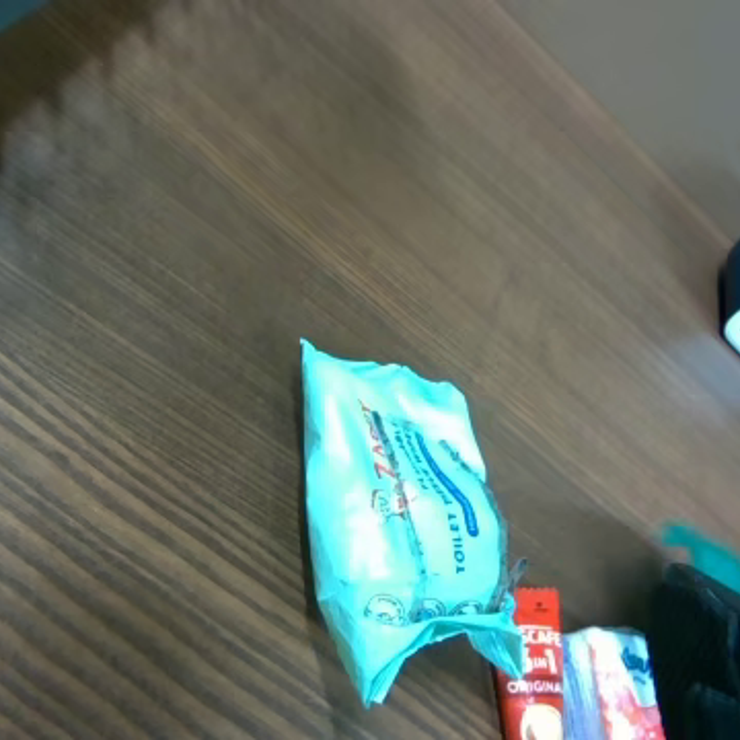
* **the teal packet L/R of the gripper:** Right
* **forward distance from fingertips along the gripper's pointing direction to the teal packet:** 9.5 cm
